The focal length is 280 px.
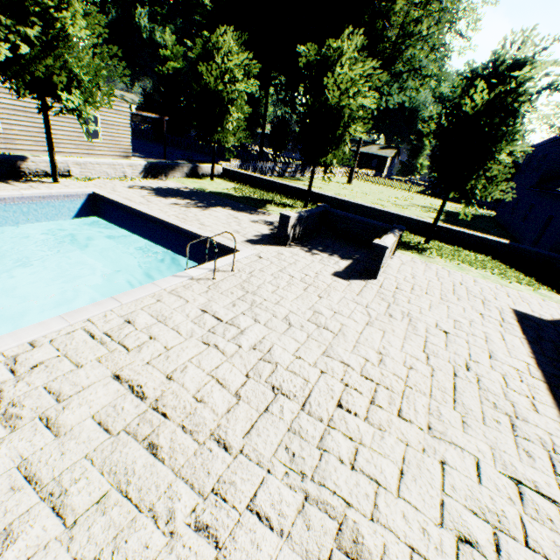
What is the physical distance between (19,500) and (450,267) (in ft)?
40.5

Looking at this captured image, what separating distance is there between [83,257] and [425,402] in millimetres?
12881

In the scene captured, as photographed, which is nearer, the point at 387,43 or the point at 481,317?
the point at 481,317

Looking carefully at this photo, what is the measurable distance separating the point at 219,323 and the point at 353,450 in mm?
2890

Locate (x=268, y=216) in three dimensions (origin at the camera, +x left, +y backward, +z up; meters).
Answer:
(0.54, -12.69, 2.87)

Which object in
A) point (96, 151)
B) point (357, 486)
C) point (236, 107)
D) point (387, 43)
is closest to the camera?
point (357, 486)

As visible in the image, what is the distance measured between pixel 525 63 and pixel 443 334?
37.1 ft

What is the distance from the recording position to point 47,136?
10461mm

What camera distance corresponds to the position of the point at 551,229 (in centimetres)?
1485

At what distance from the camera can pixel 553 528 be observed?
2945 mm

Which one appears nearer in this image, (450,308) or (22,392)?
(22,392)

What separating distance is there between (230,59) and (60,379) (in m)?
17.7

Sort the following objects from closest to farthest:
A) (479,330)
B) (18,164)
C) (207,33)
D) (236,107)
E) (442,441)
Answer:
(442,441) < (479,330) < (18,164) < (236,107) < (207,33)

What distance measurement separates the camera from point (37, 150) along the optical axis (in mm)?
15750

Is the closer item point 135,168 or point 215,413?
point 215,413

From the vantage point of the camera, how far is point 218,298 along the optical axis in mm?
5773

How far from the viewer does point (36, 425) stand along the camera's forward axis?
9.61 ft

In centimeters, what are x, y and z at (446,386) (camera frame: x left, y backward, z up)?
(-276, -464, -176)

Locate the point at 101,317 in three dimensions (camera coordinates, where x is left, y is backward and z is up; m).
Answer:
(2.94, -4.62, -0.61)

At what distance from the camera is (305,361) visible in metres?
4.55

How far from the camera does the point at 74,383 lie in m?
3.44

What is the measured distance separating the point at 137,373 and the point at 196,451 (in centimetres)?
139

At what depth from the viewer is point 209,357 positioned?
167 inches
